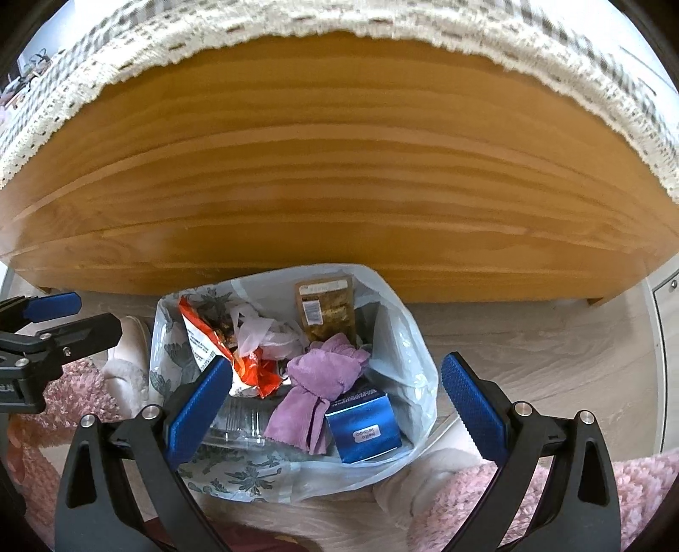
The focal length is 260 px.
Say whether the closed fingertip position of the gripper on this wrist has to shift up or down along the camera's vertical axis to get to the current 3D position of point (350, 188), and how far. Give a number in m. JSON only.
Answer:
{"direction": "up", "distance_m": 0.099}

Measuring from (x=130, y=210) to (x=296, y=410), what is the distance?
0.240 metres

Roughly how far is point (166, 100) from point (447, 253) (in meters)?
0.258

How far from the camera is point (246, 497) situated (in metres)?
0.160

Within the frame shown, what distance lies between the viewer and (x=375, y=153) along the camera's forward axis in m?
0.140

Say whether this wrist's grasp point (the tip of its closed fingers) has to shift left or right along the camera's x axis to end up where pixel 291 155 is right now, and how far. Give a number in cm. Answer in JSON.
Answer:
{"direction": "left", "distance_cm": 2.9}

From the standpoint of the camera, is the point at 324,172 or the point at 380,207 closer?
the point at 324,172

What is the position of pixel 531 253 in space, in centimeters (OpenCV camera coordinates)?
(21.3, -3.1, 22.8)

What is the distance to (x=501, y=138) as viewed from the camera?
0.115 m

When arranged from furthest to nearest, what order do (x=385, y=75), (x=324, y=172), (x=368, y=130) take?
(x=324, y=172) → (x=368, y=130) → (x=385, y=75)

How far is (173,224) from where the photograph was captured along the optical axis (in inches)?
7.87

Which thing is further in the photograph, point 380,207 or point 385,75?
point 380,207

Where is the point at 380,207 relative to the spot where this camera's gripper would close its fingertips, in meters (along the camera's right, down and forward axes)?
(0.030, -0.091, 0.055)

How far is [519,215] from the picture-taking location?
177 millimetres

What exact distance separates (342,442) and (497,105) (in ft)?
0.902

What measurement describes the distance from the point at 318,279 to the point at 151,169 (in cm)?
18.0

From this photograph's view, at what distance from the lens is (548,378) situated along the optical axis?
37.2 centimetres

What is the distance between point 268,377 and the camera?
9.57 inches

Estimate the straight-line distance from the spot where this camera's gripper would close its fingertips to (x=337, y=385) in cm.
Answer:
12.2

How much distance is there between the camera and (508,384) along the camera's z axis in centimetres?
37.3

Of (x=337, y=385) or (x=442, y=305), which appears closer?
(x=337, y=385)

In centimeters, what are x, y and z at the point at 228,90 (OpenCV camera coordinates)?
(-5.6, -9.7, 9.9)

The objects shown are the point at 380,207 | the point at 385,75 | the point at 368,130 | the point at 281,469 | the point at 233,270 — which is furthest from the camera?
the point at 233,270

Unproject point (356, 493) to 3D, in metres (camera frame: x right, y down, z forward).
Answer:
(0.028, 0.324, 0.302)

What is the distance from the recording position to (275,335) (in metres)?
0.252

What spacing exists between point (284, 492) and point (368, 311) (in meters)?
0.204

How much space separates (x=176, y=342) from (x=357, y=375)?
0.202m
